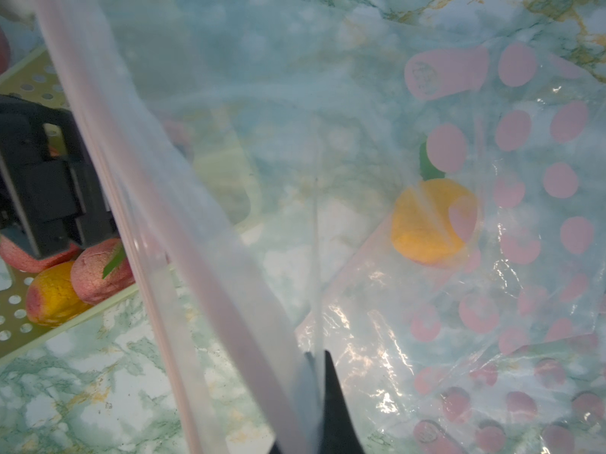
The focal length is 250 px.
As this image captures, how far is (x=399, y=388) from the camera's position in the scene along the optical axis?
0.255m

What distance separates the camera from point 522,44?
23.8 cm

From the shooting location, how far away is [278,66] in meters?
0.272

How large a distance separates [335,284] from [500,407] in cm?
18.6

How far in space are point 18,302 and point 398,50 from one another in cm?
44.5

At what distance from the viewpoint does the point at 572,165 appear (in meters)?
0.232

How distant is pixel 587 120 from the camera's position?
0.756ft

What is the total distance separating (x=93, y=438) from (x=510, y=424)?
0.447 metres

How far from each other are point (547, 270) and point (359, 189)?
0.188 metres

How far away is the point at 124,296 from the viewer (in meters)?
0.218

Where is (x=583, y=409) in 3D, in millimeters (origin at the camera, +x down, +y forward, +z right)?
(157, 231, 256)

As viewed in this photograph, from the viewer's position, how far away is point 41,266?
0.257 metres

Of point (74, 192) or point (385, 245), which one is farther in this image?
point (385, 245)

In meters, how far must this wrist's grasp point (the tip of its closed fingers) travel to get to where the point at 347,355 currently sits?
0.187

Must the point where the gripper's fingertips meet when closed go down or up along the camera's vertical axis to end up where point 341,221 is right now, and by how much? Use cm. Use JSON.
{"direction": "up", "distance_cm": 5.5}

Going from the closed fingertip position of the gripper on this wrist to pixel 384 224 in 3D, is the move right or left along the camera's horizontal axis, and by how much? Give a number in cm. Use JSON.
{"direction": "right", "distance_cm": 8.1}

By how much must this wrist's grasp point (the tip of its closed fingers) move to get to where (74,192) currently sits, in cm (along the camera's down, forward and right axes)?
(-6.6, 3.8, -12.2)

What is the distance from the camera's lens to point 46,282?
0.249 metres

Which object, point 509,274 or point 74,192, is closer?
point 74,192

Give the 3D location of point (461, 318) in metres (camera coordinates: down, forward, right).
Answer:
(0.083, 0.246, 0.153)

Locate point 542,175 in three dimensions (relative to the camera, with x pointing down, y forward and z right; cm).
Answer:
(-4.5, 23.4, 22.5)

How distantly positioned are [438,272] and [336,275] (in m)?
0.099

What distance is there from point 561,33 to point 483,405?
13.39 inches

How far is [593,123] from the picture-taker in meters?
0.230

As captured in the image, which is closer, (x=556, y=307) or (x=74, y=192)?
(x=74, y=192)
